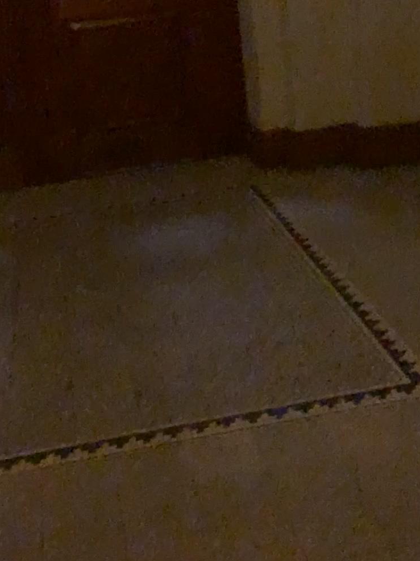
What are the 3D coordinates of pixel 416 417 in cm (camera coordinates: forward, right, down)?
(259, 58, 39)

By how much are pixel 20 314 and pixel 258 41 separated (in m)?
2.20

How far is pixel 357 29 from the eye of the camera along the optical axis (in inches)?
185

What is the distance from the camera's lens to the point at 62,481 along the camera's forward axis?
2495mm

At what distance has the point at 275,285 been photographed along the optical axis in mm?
3572

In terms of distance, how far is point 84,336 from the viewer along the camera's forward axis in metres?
3.32

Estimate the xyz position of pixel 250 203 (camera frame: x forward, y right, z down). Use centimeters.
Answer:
(458, 20, -39)

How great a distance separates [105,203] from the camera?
483 centimetres

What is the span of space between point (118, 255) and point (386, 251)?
118cm

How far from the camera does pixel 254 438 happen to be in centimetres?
259

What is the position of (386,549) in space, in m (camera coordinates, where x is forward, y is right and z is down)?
(2.09, 0.40, 0.61)

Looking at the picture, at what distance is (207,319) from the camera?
335 cm

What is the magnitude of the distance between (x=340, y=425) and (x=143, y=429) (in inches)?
22.6

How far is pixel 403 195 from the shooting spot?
14.7 ft

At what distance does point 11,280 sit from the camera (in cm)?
393
